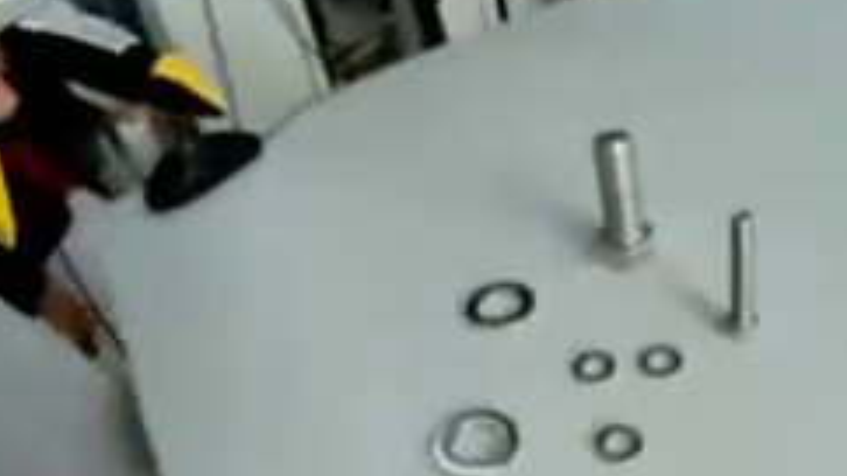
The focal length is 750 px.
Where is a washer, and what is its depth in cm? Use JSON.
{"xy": [474, 442], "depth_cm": 30.0}
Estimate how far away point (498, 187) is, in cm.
45.9
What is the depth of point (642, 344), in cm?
32.0
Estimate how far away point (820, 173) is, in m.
0.393
